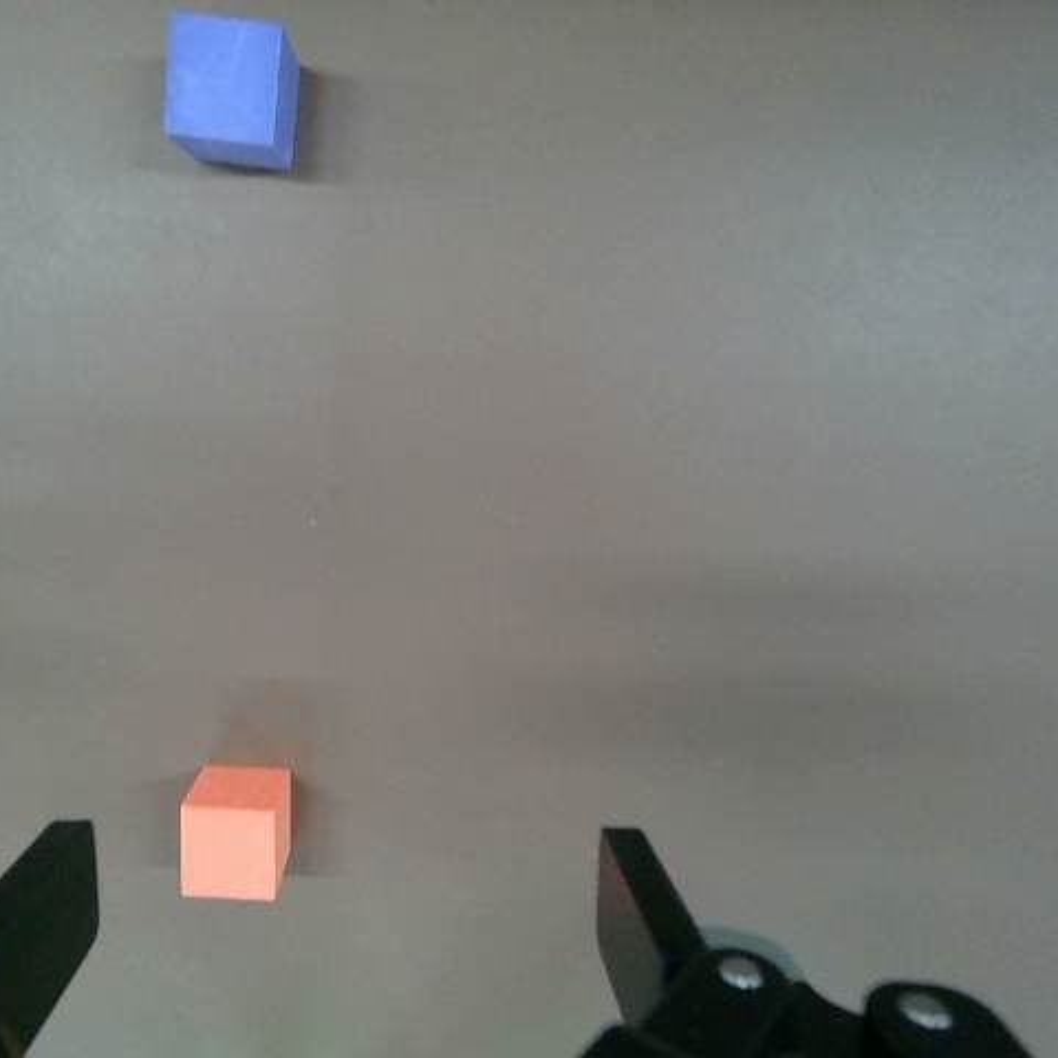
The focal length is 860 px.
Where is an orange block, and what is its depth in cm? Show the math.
Position in the image: (236, 810)
Endpoints: (235, 768), (235, 898)
Span in the image = 898 - 768 = 130 px
Real span: about 8.3 cm
Depth = focal length * real span / span in the image = 860 * 8.3 / 130 = 54.9 cm
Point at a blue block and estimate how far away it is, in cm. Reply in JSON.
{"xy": [232, 67], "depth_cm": 44.4}
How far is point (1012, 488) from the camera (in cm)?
54.1
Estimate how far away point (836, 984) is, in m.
0.613
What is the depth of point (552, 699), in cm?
57.4
